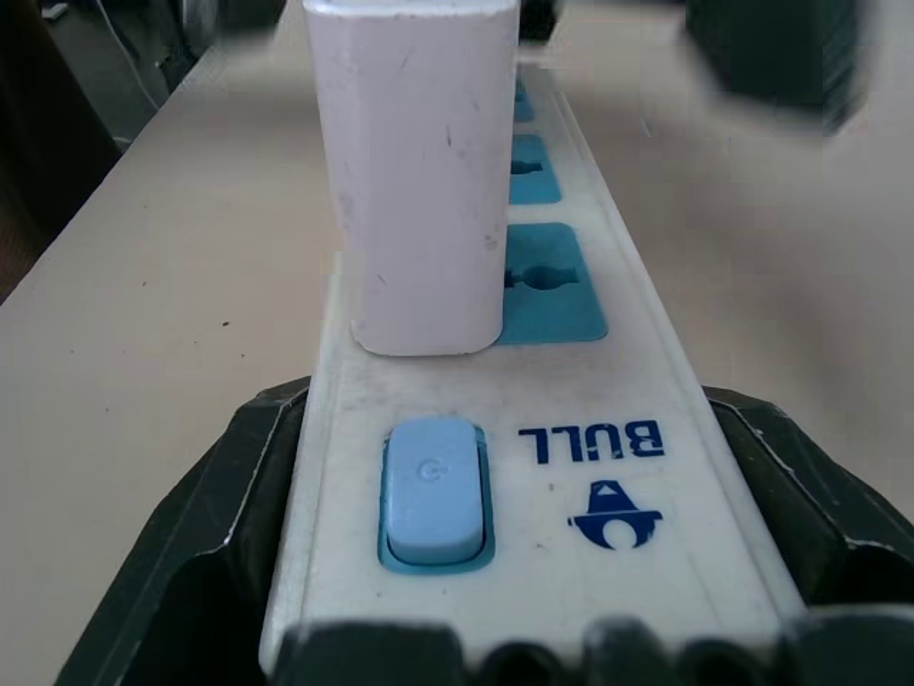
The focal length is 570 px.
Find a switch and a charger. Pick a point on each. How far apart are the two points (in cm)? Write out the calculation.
Switch: at (432, 490), depth ≈ 6.4 cm
Charger: at (416, 172), depth ≈ 6.7 cm
Gap across the image ≈ 3.7 cm
Depth gap = 6.7 - 6.4 = 0.3 cm
Straight-line distance = √(gap across the image² + depth gap²) = √(3.7² + 0.3²) = 3.7 cm
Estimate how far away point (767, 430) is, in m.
0.074
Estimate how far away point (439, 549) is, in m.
0.061
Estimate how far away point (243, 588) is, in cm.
6.1
